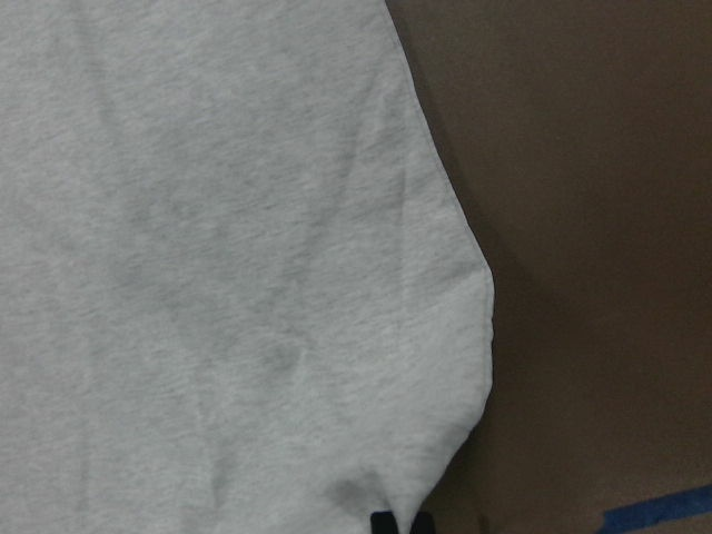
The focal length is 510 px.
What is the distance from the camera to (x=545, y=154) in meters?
0.220

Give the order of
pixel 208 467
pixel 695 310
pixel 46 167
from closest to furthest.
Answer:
pixel 695 310 → pixel 208 467 → pixel 46 167

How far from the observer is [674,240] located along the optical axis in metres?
0.210

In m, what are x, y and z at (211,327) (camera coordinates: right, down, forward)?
(-0.067, 0.029, 0.237)

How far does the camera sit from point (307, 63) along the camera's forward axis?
23.6 centimetres

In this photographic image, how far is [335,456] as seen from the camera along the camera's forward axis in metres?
0.218

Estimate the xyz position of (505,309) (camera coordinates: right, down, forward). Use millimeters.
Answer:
(63, 19, 219)

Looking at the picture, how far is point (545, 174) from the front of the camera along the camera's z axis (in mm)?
219

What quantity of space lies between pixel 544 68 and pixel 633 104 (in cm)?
4.0

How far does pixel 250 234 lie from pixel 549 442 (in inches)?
6.19

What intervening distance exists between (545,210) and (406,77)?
84 mm

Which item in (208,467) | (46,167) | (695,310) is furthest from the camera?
(46,167)

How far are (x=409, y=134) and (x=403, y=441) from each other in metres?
0.128

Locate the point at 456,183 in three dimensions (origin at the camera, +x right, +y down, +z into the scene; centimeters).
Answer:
(4.3, -3.6, 22.5)

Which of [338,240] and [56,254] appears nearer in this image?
[338,240]

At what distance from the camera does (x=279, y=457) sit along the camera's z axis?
228 millimetres

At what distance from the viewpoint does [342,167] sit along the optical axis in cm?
23.1

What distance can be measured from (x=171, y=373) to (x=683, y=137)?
24.5 centimetres

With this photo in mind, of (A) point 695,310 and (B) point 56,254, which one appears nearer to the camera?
(A) point 695,310

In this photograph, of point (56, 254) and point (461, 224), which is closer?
point (461, 224)

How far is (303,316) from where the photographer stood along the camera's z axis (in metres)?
0.231

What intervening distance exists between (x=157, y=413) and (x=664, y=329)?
22.4 centimetres

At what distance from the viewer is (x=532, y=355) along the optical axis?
21.6 cm
